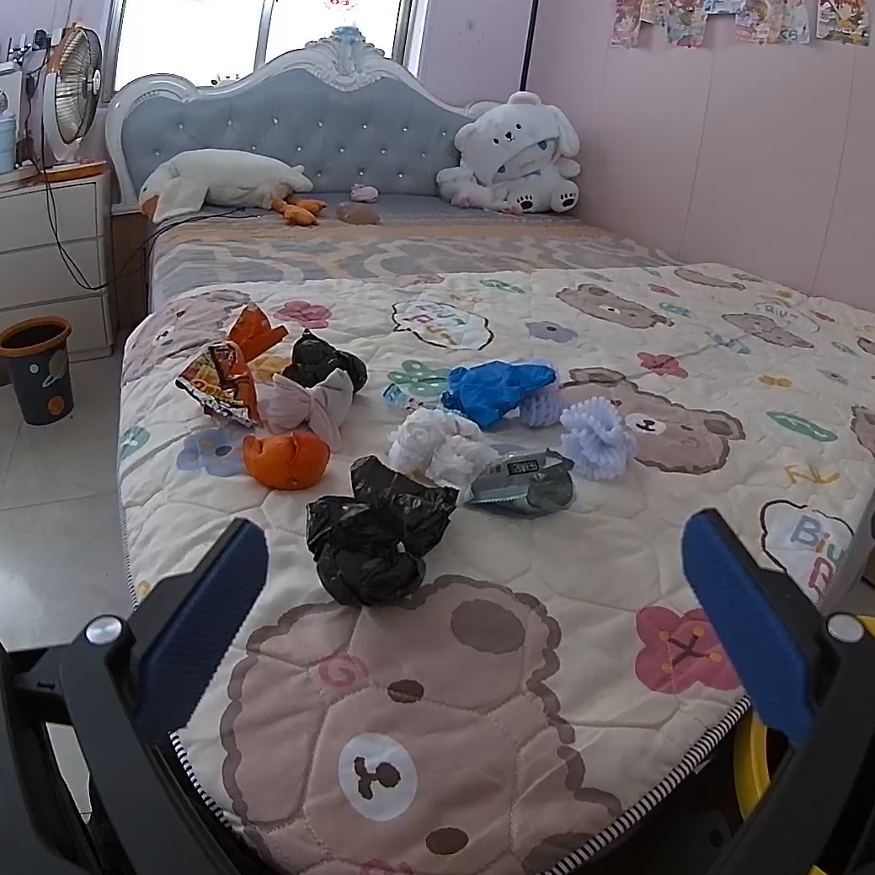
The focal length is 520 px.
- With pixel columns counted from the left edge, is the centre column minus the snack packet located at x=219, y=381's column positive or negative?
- positive
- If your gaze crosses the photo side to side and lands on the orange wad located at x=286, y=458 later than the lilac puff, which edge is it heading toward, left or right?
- left
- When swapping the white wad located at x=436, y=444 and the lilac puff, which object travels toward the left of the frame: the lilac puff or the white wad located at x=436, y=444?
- the lilac puff
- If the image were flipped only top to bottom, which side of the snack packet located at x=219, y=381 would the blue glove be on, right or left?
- right
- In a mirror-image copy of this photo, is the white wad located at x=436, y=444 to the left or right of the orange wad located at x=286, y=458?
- left
